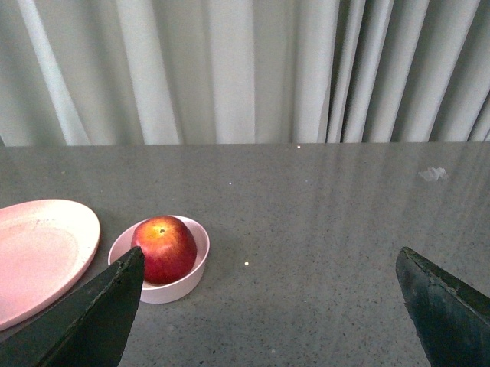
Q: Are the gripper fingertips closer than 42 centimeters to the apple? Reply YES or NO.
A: YES
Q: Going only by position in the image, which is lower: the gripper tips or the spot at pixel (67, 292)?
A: the spot at pixel (67, 292)
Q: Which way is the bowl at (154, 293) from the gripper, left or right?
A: left
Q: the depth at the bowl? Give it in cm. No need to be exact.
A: about 34 centimeters
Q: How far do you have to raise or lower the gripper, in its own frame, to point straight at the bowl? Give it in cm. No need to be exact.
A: down 20 centimeters
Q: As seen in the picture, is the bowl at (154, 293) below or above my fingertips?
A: below
